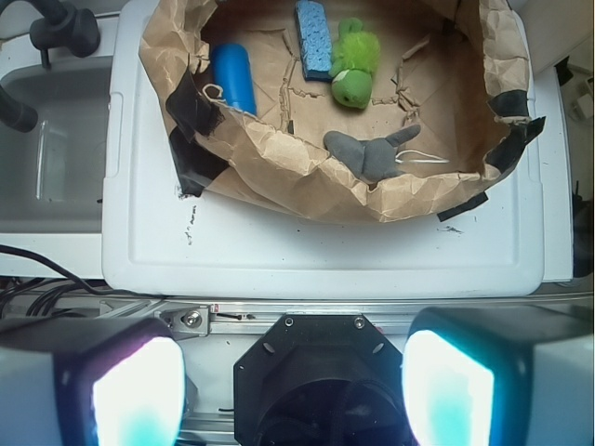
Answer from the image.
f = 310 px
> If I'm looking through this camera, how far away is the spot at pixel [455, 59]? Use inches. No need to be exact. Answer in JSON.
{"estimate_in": 11}
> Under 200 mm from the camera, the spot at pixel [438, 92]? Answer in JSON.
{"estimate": false}
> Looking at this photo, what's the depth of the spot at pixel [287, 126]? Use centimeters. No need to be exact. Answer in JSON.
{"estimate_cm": 27}
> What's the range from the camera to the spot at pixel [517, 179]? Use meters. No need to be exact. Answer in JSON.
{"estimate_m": 0.28}
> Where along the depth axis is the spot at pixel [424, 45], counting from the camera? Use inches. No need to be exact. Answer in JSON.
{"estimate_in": 11}
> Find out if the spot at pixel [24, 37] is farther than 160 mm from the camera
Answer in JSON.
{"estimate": true}
